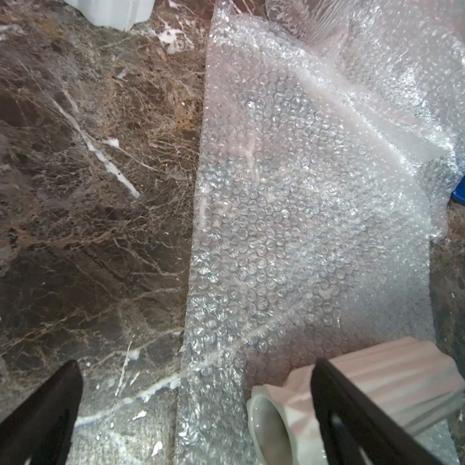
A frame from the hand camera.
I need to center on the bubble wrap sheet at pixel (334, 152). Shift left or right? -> right
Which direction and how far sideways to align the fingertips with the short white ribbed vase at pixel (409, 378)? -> 15.8 cm to the right
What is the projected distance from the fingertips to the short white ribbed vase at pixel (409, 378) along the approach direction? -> 6.1 cm
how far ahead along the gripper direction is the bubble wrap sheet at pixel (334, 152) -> 23.4 cm
